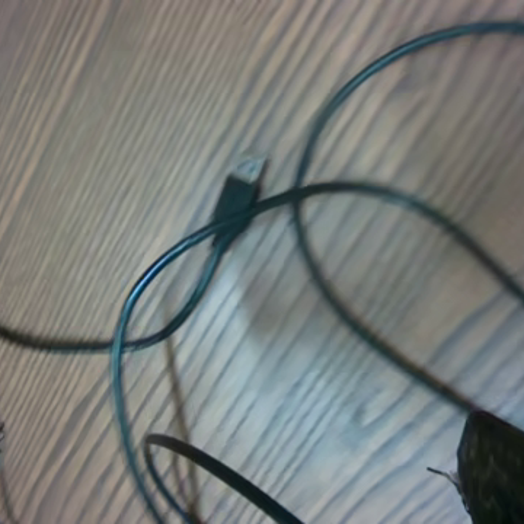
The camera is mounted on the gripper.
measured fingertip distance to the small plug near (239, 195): 0.141m
